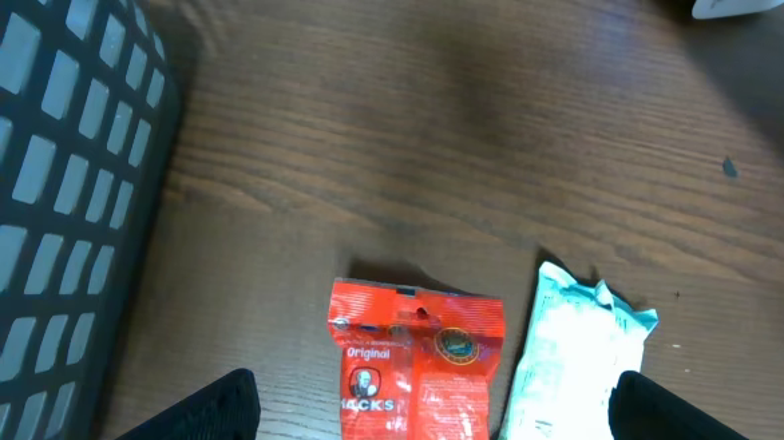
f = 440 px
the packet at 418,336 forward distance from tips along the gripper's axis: 0.14 m
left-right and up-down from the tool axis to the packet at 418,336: left 0.01 m and down 0.09 m
